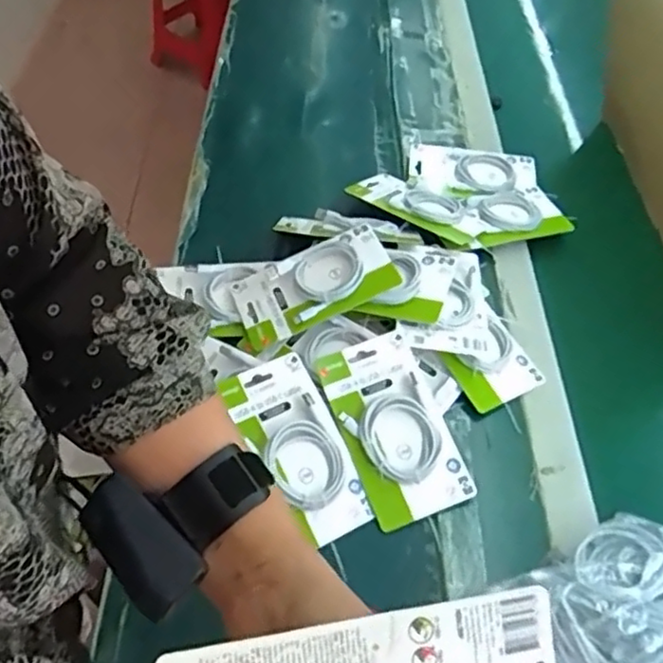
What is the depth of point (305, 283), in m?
0.741
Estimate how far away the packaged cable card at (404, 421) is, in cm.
66.0
